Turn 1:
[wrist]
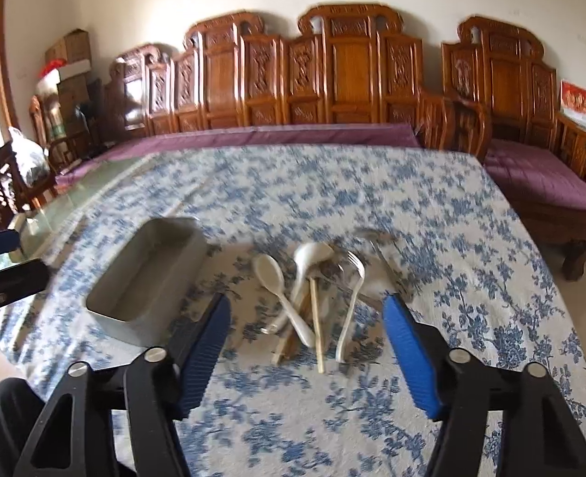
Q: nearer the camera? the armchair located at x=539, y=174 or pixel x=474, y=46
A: The armchair located at x=539, y=174
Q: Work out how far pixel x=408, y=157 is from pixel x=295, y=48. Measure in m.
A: 0.951 meters
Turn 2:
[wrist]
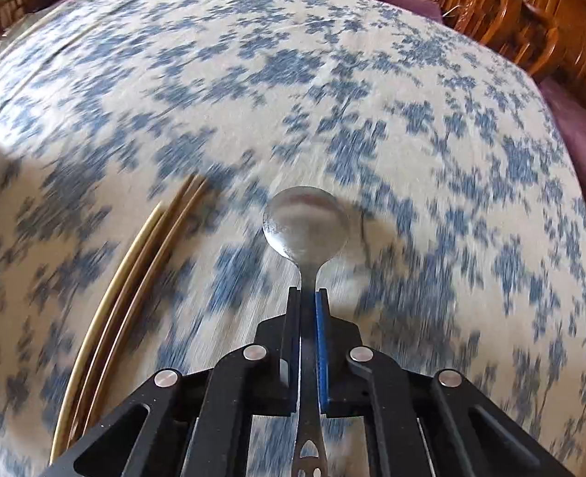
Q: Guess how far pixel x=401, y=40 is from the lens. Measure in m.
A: 0.258 meters
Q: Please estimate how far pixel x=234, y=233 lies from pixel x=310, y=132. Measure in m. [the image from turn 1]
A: 0.886 meters
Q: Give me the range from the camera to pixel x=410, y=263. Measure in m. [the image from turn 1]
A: 0.377 meters
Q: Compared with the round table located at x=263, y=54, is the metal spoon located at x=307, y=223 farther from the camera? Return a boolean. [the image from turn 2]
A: False
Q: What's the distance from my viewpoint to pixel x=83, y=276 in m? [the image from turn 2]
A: 0.126 meters
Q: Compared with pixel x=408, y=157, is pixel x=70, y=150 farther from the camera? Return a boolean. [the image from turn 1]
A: True
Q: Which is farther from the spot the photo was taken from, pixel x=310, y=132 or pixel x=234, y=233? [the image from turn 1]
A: Pixel x=310, y=132
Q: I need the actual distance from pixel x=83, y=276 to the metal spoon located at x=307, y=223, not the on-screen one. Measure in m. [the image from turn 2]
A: 0.128 meters
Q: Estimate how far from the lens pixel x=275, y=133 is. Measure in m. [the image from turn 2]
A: 0.174 meters
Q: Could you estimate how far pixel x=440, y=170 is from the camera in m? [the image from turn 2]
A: 0.176 meters
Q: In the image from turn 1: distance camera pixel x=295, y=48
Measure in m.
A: 1.191 meters
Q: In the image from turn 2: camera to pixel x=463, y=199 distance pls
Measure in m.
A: 0.168 meters
